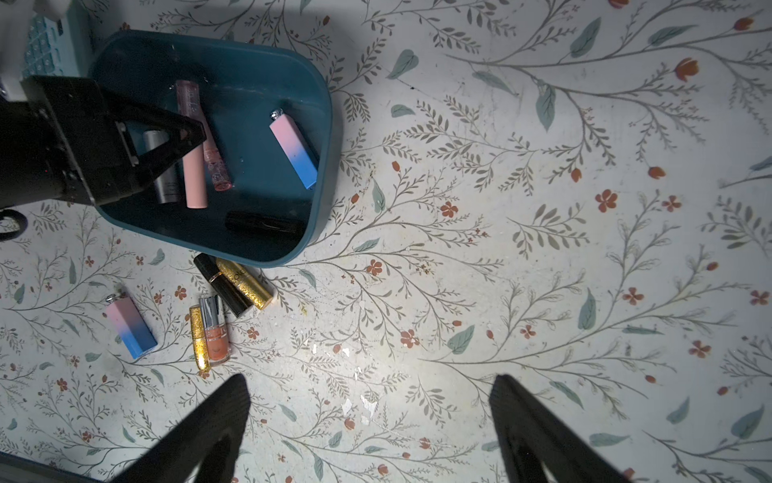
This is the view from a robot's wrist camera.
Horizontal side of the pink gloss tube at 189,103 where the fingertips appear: right
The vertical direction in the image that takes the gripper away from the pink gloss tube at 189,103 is down.
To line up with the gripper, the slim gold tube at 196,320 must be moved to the right in this image.
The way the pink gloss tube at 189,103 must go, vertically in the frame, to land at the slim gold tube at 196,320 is down.
